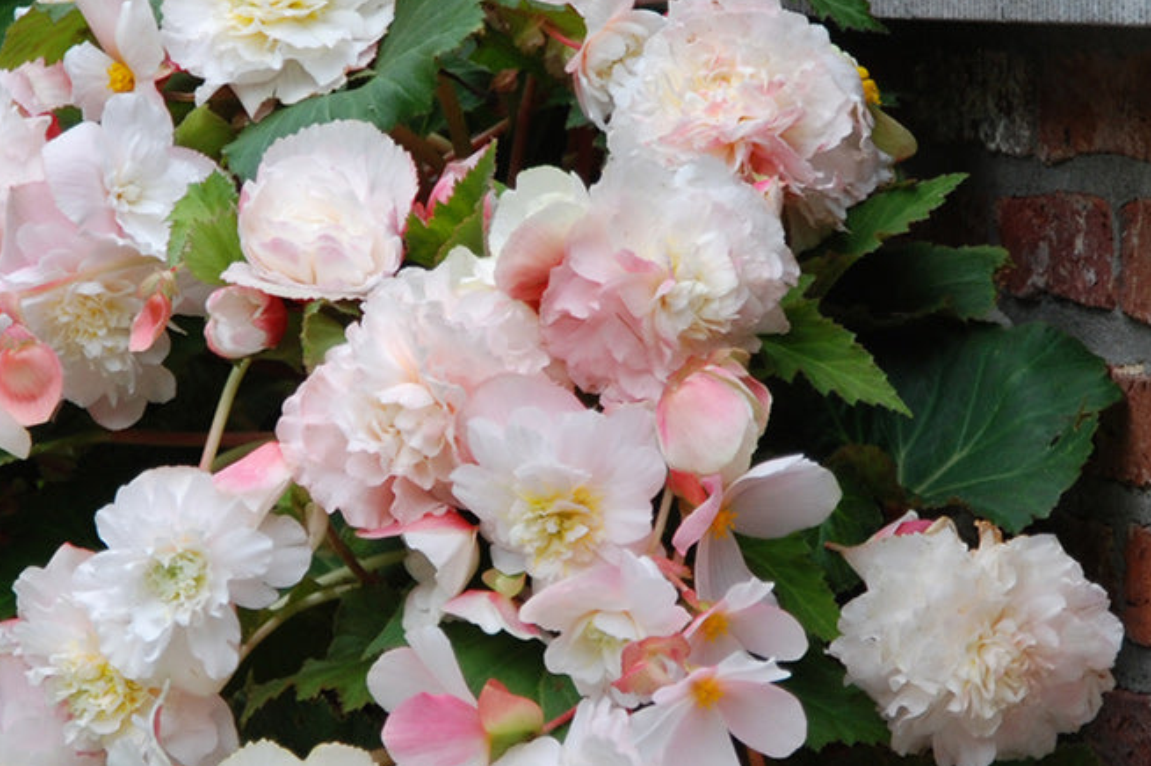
Give me the depth of the white begonia flower at (976, 643). Reply in plain English. -> It's about 1.27 m away.
Grasp planning: width of the white begonia flower at (976, 643)? Reply in plain English. -> It measures about 0.09 m.
